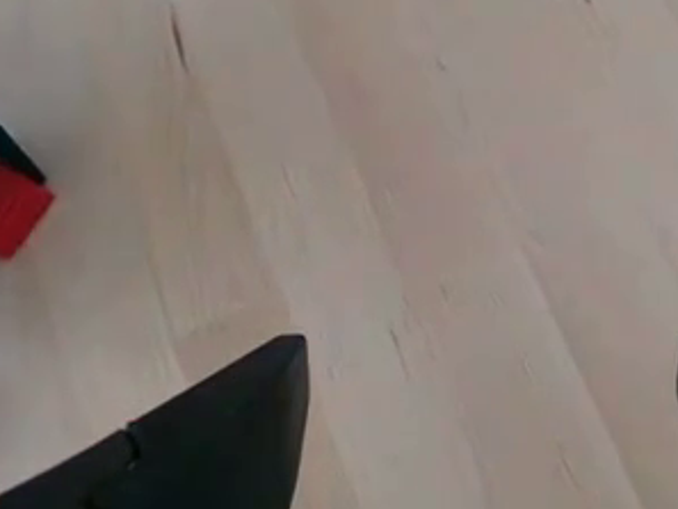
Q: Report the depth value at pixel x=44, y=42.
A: 348 mm
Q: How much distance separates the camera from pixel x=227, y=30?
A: 325 mm
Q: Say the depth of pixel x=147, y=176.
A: 321 mm
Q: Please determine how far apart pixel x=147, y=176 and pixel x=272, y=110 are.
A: 59 mm
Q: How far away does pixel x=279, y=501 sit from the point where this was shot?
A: 94 mm
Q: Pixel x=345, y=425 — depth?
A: 278 mm
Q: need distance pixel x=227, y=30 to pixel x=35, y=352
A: 155 mm
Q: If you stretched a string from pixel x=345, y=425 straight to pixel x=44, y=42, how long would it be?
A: 219 mm
